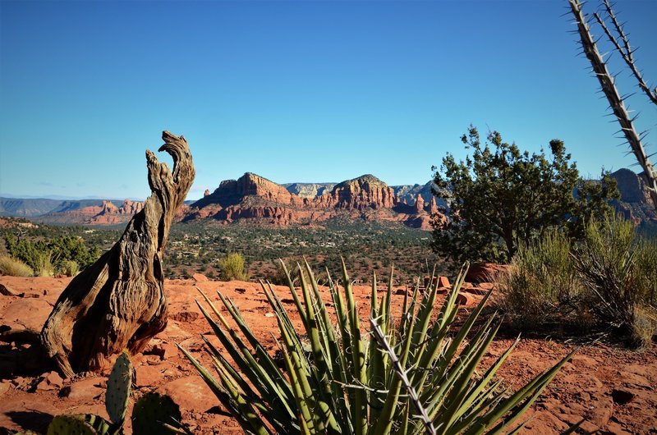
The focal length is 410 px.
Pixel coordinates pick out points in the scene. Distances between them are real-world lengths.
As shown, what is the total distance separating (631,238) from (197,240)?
2278 inches

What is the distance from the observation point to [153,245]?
4.32 m

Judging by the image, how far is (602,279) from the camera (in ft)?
18.3

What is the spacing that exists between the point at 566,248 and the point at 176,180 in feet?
19.1

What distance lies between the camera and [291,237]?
68.3 meters

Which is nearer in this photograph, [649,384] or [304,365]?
[304,365]

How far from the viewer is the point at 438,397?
1.73 meters

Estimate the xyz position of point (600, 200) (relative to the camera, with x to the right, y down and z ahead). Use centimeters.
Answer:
(951, -59, 1429)

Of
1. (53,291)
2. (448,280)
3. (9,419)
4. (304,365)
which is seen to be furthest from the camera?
(448,280)

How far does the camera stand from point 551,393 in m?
3.83

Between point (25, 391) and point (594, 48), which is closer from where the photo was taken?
point (594, 48)

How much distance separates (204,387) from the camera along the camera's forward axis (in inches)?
147

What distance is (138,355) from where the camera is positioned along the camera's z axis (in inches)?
179

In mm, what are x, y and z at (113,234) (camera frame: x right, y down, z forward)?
(-28331, 2221, 53969)

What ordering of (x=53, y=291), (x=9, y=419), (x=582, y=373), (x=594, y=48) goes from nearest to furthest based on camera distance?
(x=594, y=48)
(x=9, y=419)
(x=582, y=373)
(x=53, y=291)

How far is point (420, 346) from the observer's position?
1.75 metres

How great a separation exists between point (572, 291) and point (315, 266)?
81.2ft

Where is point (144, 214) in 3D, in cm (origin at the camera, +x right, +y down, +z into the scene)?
(-195, -3, 432)

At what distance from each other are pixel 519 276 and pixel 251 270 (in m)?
25.3

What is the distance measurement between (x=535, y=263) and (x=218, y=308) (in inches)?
206

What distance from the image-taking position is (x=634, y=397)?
3.72m

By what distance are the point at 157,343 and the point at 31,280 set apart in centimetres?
573

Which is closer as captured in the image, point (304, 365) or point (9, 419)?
point (304, 365)
